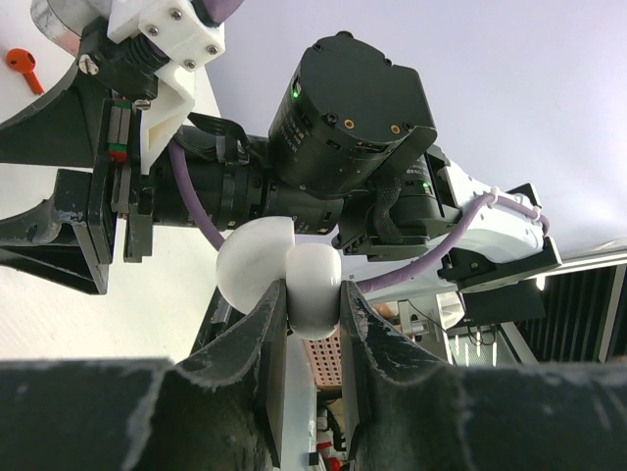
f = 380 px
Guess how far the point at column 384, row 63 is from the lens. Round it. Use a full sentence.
The point at column 384, row 63 is at a depth of 17 centimetres.

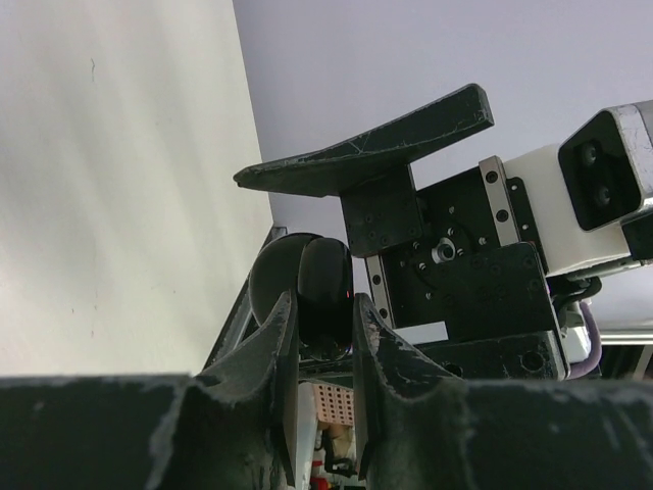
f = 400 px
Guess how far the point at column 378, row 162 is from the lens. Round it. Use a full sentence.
The point at column 378, row 162 is at a depth of 20 centimetres.

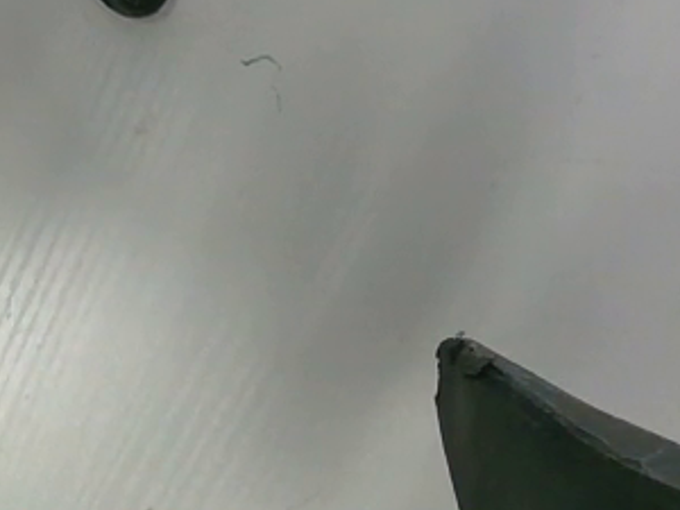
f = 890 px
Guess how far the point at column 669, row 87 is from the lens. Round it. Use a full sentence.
The point at column 669, row 87 is at a depth of 25 centimetres.

